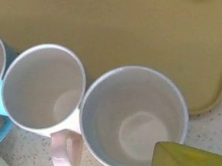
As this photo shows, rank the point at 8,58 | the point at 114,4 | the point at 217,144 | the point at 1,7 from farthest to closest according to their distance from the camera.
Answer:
the point at 1,7 → the point at 114,4 → the point at 217,144 → the point at 8,58

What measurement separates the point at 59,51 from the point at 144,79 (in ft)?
0.26

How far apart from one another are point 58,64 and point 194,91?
14.6 cm

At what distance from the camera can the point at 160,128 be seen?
33.2 cm

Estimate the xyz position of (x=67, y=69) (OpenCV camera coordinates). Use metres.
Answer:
(-0.045, -0.014, 0.304)

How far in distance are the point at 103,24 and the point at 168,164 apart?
1.024ft

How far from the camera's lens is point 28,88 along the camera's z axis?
303 millimetres

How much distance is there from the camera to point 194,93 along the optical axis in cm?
33.5

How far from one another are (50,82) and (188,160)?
0.861 feet

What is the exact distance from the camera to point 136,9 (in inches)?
14.99

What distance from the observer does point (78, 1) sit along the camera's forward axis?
40.3 centimetres

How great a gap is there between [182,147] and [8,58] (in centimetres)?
22.9

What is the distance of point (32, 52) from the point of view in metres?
0.28

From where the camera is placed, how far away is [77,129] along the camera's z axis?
274 mm

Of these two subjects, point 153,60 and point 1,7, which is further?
point 1,7

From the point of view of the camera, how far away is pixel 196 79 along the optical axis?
0.34m

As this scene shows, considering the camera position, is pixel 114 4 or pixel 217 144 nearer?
pixel 217 144

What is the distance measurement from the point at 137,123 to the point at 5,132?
14.3cm

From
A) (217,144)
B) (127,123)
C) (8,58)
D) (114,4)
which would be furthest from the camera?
(114,4)

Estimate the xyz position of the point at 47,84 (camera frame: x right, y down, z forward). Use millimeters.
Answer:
(-71, 2, 332)

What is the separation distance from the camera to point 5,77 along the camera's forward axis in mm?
269

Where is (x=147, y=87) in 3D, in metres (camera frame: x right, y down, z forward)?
(0.031, 0.003, 0.270)
